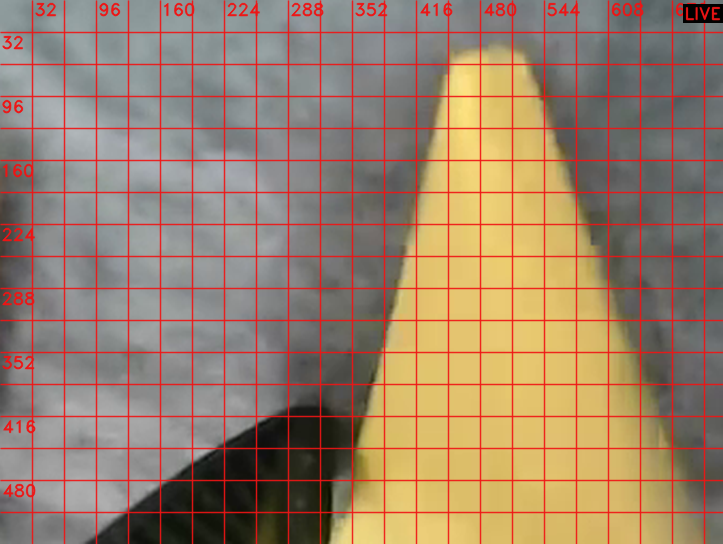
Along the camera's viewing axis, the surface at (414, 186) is 0.10 m out.
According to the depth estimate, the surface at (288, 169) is 0.10 m from the camera.
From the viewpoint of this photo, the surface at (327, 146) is 0.10 m away.
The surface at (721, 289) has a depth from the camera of 0.10 m.
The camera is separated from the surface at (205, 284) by 0.11 m.
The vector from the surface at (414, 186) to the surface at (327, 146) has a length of 0.01 m.
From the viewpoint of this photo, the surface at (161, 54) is 0.10 m away.
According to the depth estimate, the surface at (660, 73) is 0.09 m from the camera.
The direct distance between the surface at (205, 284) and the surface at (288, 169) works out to 0.02 m.
